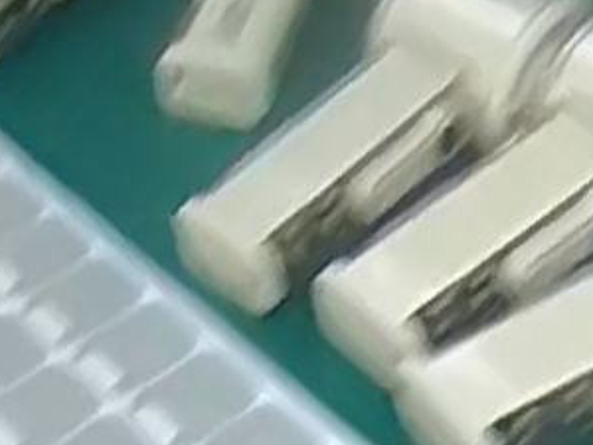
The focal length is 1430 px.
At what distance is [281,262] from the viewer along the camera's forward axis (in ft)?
1.44

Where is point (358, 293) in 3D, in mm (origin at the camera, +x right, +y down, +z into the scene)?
(18, 20, 417)

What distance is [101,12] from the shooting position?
0.55 meters

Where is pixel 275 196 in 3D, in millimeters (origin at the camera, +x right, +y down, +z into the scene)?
(-6, -8, 444)

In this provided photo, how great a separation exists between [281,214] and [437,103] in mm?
65

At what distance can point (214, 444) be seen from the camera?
408 mm

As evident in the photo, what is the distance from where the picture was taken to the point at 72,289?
0.45 meters

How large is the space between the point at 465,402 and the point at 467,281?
45mm

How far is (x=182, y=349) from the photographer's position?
0.43 metres

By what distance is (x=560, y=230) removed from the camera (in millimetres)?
437

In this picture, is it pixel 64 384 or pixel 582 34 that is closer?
pixel 64 384

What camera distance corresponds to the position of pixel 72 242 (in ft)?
1.49

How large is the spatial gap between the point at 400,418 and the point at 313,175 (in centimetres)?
8.3

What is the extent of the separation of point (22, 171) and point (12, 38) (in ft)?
0.21

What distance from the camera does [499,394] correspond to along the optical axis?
1.284 ft

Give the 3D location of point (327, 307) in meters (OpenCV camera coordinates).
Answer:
(0.009, 0.025, 0.423)

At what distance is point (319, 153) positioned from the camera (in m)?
0.45

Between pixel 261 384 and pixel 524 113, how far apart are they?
128 mm

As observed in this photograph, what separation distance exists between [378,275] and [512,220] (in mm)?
46

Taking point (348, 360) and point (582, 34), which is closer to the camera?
point (348, 360)
